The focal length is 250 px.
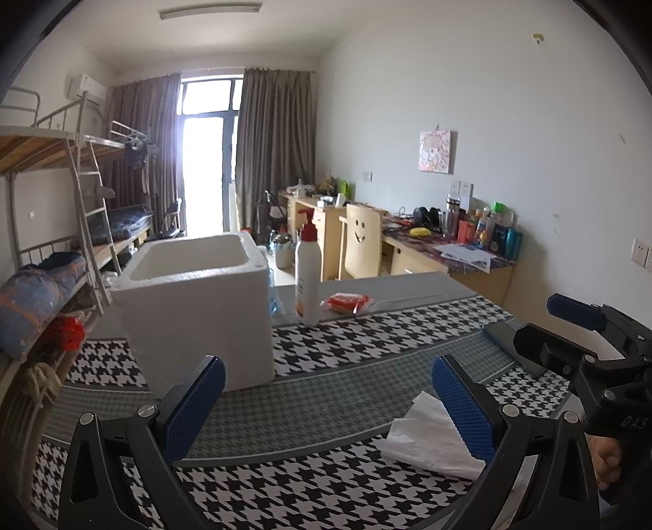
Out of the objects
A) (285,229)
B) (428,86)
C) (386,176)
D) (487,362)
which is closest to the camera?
(487,362)

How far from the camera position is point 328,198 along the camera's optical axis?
1.854 metres

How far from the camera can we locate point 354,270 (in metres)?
1.385

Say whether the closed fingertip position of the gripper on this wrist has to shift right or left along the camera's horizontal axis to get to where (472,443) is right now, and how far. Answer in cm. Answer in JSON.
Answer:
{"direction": "right", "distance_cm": 4.7}

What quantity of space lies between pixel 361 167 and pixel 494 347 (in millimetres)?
2212

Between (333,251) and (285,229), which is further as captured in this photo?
(285,229)

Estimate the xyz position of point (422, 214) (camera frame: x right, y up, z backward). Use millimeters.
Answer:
(521, 378, -1269)

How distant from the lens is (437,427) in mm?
216

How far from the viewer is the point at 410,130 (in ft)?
4.871

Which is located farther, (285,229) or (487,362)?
(285,229)

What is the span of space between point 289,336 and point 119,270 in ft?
6.154

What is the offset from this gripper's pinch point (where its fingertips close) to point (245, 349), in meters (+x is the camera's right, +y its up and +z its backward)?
(-0.088, -0.035, -0.122)

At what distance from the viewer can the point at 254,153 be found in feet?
9.952

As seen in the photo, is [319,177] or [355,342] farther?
[319,177]

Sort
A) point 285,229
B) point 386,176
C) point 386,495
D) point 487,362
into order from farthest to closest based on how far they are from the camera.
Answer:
point 285,229 > point 386,176 > point 487,362 > point 386,495

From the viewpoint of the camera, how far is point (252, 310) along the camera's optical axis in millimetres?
237

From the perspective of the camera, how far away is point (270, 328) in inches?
10.12

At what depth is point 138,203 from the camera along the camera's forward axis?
2.598 meters

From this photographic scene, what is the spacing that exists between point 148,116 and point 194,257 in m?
3.669

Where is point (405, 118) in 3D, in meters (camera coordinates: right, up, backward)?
(0.575, 1.227, -1.499)

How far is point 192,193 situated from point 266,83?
1927 millimetres

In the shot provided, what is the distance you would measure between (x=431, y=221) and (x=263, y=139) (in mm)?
2817

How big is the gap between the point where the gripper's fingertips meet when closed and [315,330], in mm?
275

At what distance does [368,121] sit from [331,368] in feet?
7.615

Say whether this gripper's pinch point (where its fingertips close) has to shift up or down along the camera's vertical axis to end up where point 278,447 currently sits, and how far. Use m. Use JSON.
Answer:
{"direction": "down", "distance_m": 0.128}

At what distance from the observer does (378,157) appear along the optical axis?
6.297 ft

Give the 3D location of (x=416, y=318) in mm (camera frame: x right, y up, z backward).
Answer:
(167, -66, -450)
